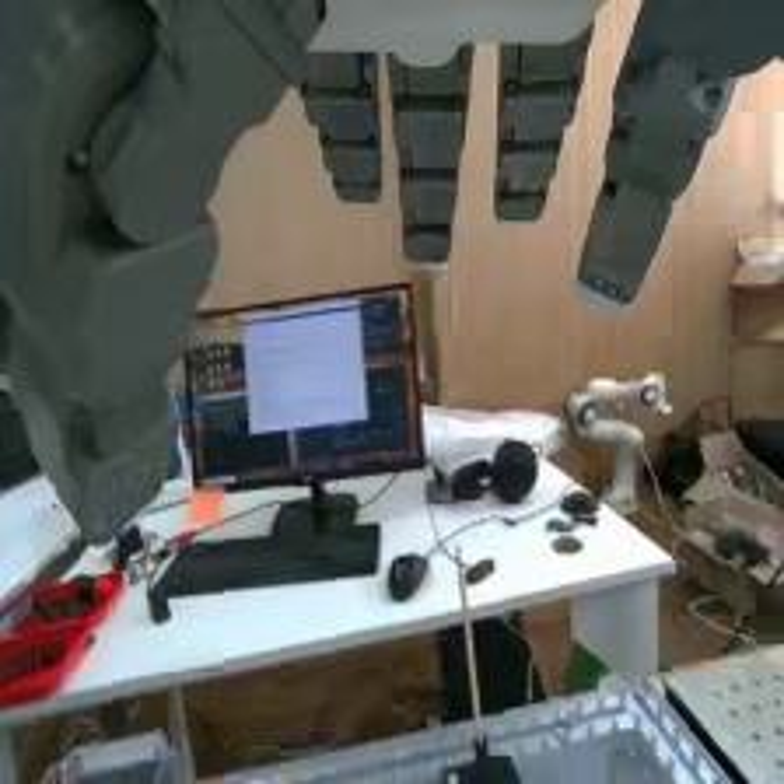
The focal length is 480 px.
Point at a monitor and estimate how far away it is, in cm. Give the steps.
Pixel: (306, 390)
Opposite edges: (189, 429), (419, 409)
Size in the image = sqrt((419 - 189)^2 + (429 - 409)^2) = 231 px
Real size ≈ 54.1 cm
Distance = focal length * real size / size in the image = 480 * 54.1 / 231 = 112.4 cm
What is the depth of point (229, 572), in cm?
94.6
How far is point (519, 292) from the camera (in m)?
2.691
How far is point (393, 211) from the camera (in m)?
2.707
